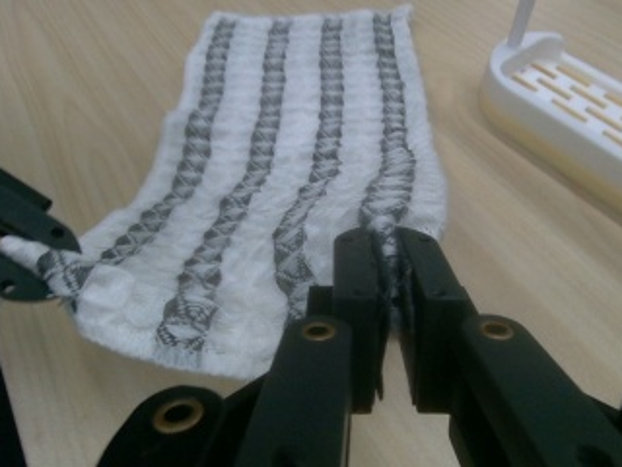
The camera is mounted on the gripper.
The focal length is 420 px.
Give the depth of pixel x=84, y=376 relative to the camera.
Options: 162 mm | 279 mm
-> 162 mm
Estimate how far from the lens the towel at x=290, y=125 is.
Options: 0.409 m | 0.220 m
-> 0.220 m
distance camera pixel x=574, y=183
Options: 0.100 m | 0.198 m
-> 0.198 m
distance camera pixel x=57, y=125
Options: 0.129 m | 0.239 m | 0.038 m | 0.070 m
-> 0.239 m
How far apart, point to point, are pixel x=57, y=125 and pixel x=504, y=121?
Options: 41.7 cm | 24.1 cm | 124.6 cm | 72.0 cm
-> 24.1 cm
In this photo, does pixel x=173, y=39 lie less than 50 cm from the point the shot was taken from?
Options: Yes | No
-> Yes
